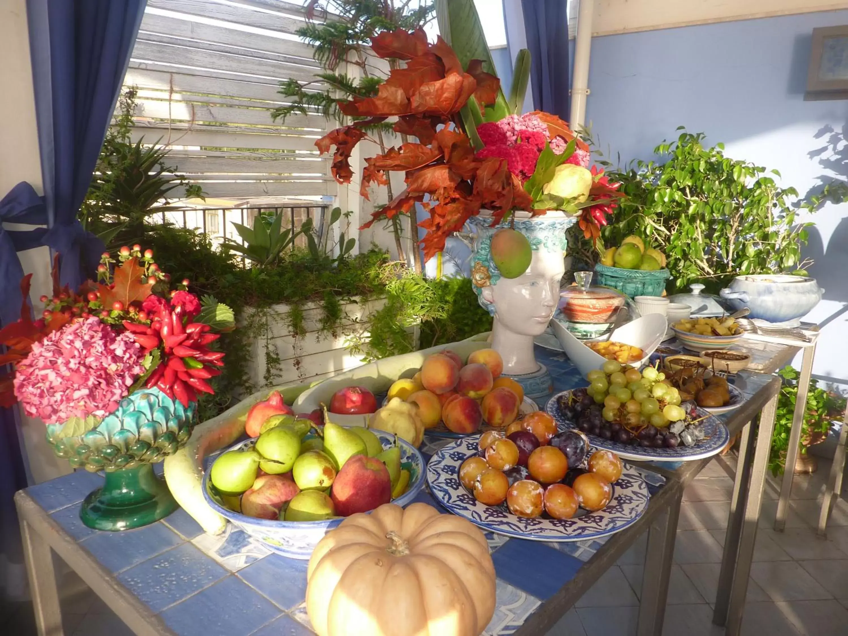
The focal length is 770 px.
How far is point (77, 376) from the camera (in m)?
1.115
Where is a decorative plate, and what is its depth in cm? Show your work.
Position in the image: (537, 527)
Endpoints: (428, 484), (635, 520)
Size in the image = √((635 - 428)² + (520 - 484)²) = 210 px
Real size ≈ 34.3 cm
Distance = focal length · real size / size in the image = 770 · 34.3 / 210 = 125.8 cm
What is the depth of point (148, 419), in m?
1.207
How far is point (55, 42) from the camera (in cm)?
215.0
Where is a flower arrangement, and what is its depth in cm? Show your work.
Position in the image: (465, 146)
Endpoints: (343, 100), (613, 207)
Size in the image = √((613 - 343)² + (207 - 100)²) = 290 px
Real size ≈ 59.7 cm
Distance = focal length · real size / size in the image = 770 · 59.7 / 290 = 158.5 cm
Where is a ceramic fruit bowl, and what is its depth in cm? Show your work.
Position in the image: (308, 530)
Endpoints: (237, 525), (423, 474)
Size in the image = √((423 - 237)² + (525 - 474)²) = 193 px
Real size ≈ 28.5 cm
Distance = focal length · real size / size in the image = 770 · 28.5 / 193 = 113.7 cm
